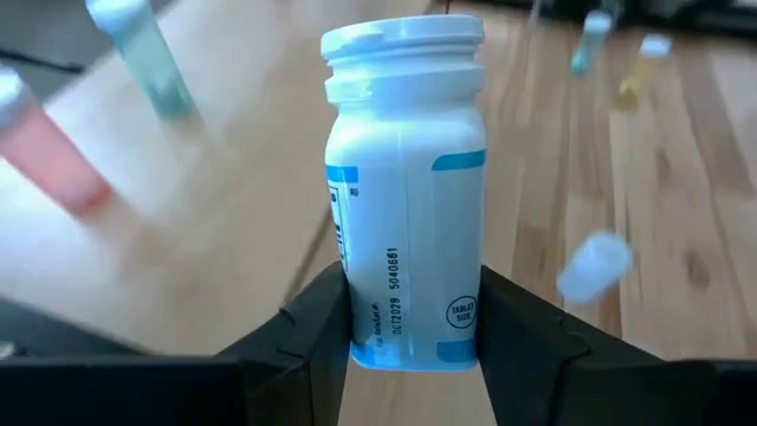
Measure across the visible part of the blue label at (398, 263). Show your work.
Actual size ~ 3.1 cm
Endpoints: (345, 267), (480, 258)
Size in the image = sqrt((480 - 345)**2 + (267 - 258)**2) = 135 px
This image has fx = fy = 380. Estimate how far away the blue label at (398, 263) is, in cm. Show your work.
Distance = focal length * actual size / size in the image = 380 * 3.1 / 135 = 8.7 cm
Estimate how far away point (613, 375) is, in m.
0.049
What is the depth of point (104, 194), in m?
0.190
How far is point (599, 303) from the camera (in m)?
0.309
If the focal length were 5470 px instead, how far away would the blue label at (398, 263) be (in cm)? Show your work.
Distance = focal length * actual size / size in the image = 5470 * 3.1 / 135 = 125.6 cm
